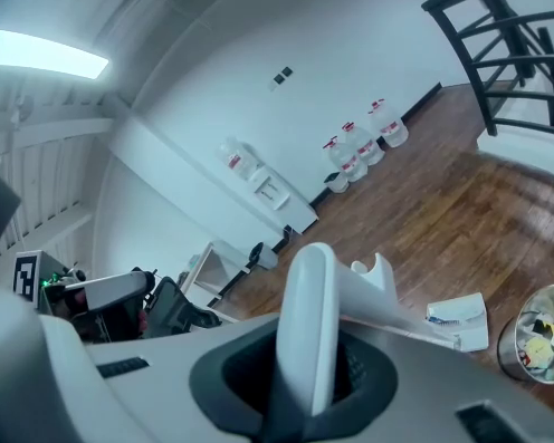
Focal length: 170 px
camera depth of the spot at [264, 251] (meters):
1.97
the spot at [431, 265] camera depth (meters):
0.63
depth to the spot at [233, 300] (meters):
2.35
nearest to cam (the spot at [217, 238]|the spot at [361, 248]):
spot at [361, 248]
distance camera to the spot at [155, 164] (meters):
1.71
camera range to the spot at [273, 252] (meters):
2.06
